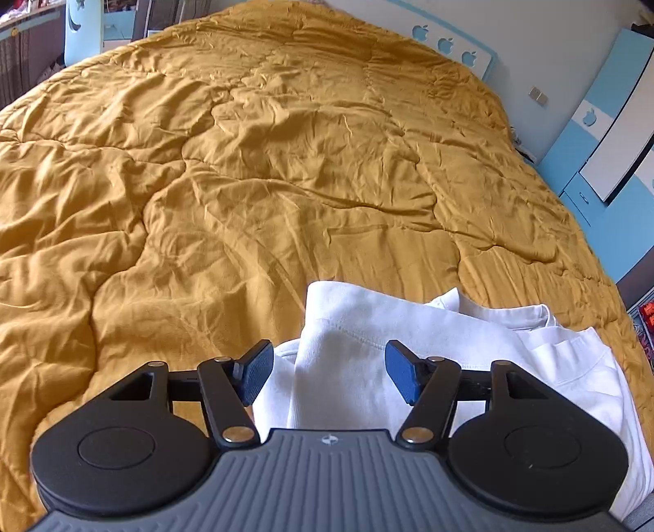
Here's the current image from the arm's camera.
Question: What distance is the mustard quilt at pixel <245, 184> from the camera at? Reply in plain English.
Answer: 291 mm, roughly.

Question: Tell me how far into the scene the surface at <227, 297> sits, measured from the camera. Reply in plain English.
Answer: It's roughly 211 mm from the lens.

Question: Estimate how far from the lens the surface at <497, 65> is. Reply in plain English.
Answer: Approximately 1405 mm.

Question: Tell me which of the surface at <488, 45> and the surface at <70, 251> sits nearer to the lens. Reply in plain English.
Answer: Going with the surface at <70, 251>.

